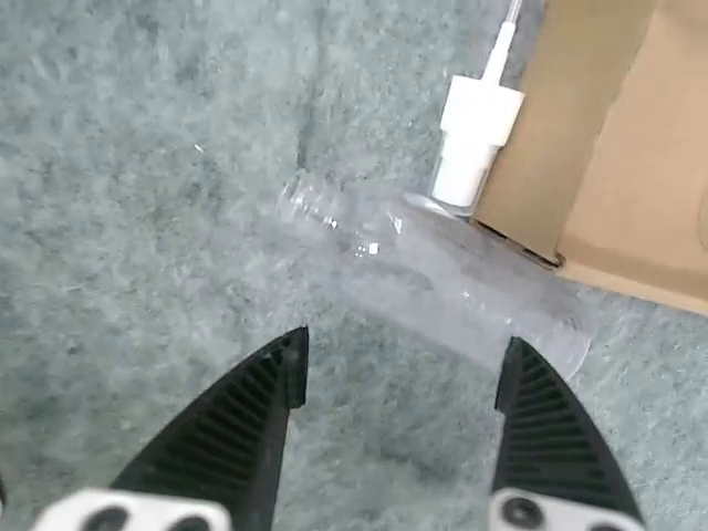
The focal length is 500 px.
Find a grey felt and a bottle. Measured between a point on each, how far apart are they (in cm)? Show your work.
Grey felt: at (146, 271), depth ≈ 16.5 cm
Bottle: at (422, 268), depth ≈ 19.4 cm
Difference in the image plane ≈ 9.5 cm
Depth difference = 19.4 − 16.5 = 2.9 cm
Straight-line distance = √(difference in the image plane² + depth difference²) = √(9.5² + 2.9²) = 9.9 cm
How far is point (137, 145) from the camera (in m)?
0.15
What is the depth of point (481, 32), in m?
0.17
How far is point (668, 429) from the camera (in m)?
0.27
